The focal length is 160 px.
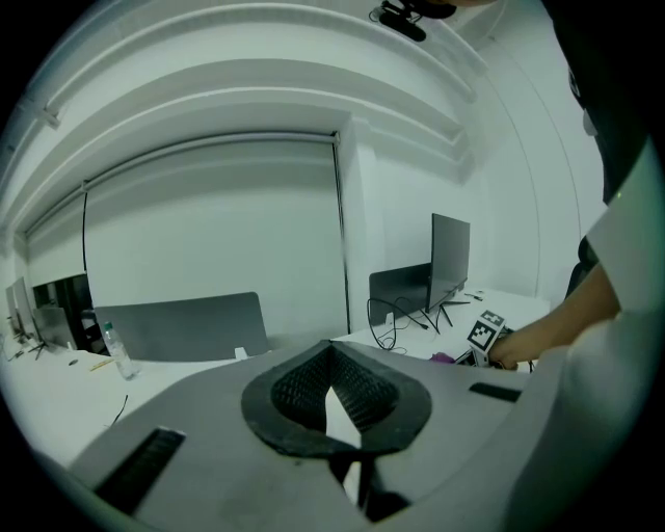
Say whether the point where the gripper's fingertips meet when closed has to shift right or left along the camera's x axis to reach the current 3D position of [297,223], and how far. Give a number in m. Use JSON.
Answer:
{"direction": "left", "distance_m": 0.169}

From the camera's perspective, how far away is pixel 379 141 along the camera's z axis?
67.3cm

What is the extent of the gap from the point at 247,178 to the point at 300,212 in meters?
0.327

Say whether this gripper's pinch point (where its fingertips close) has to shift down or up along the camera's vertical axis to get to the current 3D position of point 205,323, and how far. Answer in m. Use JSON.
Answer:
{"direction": "down", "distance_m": 0.149}

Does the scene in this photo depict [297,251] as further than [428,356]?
Yes

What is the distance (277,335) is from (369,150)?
3.473 feet

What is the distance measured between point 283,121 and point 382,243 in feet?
2.619

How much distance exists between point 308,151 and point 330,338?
1.091 meters

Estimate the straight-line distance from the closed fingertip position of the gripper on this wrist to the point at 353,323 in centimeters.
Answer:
82.8

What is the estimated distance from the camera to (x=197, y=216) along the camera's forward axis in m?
0.616

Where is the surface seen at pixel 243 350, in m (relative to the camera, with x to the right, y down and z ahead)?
(-0.303, 0.309, 0.472)

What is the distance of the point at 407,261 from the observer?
2.511 feet

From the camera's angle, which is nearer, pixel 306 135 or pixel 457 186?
pixel 306 135

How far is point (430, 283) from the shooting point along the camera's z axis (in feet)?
1.641

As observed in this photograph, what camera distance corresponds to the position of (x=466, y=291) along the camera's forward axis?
86.3cm

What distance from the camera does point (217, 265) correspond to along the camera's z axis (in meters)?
0.668

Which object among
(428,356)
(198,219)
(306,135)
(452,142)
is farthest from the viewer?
(452,142)

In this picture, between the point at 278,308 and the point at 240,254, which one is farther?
the point at 278,308

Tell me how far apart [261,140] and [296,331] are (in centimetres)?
106.6

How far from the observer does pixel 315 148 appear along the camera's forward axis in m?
0.767

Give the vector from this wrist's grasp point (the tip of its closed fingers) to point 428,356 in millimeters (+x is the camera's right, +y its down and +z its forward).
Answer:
(321, 255, 311)

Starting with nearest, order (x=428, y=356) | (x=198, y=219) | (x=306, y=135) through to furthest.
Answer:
(x=428, y=356)
(x=198, y=219)
(x=306, y=135)

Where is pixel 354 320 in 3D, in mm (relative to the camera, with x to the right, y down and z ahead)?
(146, 323, 852)

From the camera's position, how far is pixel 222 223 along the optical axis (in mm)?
661

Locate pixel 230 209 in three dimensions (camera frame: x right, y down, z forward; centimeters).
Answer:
(-48.2, -26.7, 66.6)

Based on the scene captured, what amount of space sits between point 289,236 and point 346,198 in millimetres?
356

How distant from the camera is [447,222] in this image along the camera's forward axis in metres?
0.528
